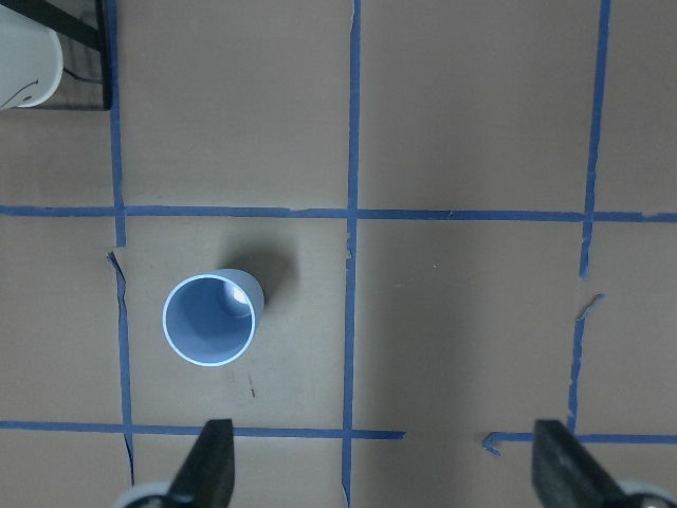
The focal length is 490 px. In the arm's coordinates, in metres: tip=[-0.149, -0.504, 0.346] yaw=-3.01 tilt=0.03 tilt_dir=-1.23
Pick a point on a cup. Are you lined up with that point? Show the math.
Cup: pixel (213, 311)
Spot straight below the gripper: (358, 283)
Gap right in the picture: about -0.150 m
Gap up in the picture: about -0.023 m
Picture right, in the arm's axes = (cos(yaw), sin(yaw)) = (cos(-3.01), sin(-3.01)) = (-0.991, -0.131)
Picture up, in the arm's axes = (-sin(yaw), cos(yaw)) = (0.131, -0.991)
Move = gap right * picture right + gap up * picture up = -0.150 * (-0.991, -0.131) + (-0.023) * (0.131, -0.991) = (0.146, 0.042) m
Goal = tip + move = (-0.149, -0.504) + (0.146, 0.042) = (-0.003, -0.462) m
Distance to move = sqrt(0.146^2 + 0.042^2) = 0.152 m
Lined up (within 0.02 m)? 0.152 >= 0.02, so no
